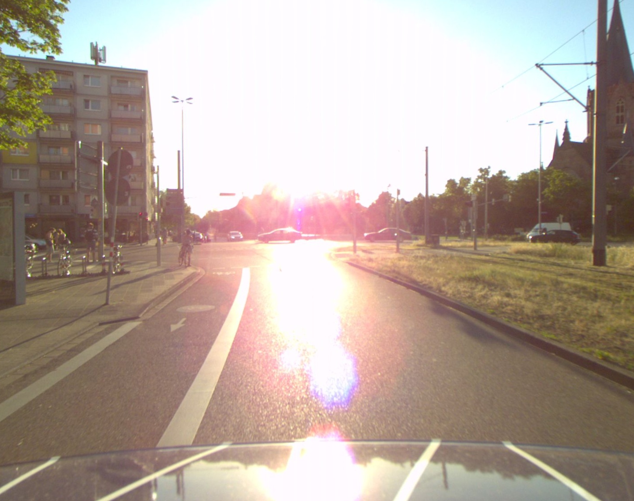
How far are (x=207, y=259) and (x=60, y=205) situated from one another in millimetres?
33070

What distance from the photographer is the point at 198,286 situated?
39.5 feet

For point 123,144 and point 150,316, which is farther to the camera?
point 123,144

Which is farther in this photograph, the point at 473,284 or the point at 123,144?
the point at 123,144

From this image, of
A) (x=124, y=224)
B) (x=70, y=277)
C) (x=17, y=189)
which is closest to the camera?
(x=70, y=277)

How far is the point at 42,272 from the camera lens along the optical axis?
12.9m

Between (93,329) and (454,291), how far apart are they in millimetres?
7429

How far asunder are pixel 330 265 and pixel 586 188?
7083 cm

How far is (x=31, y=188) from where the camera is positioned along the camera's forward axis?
43.9 m

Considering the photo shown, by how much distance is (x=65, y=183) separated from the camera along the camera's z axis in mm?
44262

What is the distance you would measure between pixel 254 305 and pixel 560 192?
263 ft

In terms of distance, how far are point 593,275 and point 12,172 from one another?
53.1 meters

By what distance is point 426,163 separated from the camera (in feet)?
97.2

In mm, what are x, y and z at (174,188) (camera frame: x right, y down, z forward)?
(-18128, -7834, 50188)

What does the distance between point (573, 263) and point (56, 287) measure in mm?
17836

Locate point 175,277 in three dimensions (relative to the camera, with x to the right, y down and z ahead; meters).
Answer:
(-4.74, 0.88, 13.27)

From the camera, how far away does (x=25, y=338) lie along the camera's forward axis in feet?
20.4

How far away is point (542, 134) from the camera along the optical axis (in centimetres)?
5009

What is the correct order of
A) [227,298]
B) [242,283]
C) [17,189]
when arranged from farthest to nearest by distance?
[17,189] > [242,283] > [227,298]

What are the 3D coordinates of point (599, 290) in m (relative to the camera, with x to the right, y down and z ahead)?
(6.61, 0.92, 9.92)

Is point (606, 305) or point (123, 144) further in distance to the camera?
point (123, 144)

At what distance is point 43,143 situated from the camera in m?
45.3

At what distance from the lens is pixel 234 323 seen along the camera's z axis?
23.9ft
